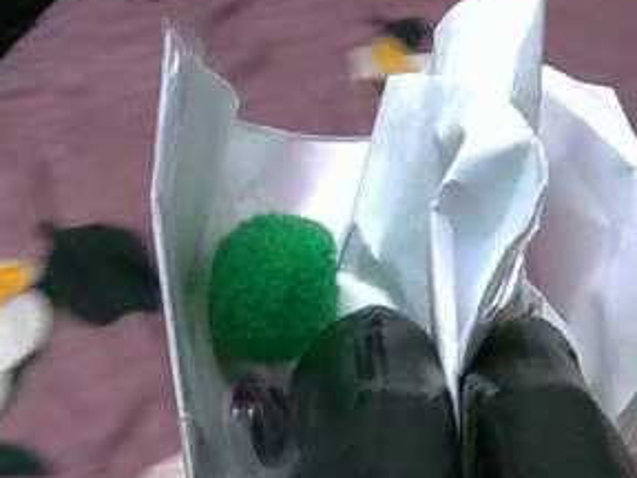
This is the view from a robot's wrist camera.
Which is horizontally closer to the right edge of the image, the green ball or the crumpled white wrapper? Format: JSON Answer: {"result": "the crumpled white wrapper"}
Suppose each object is pasted where the other one was. Is the crumpled white wrapper now to the right or left of the green ball? Format: JSON Answer: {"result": "left"}
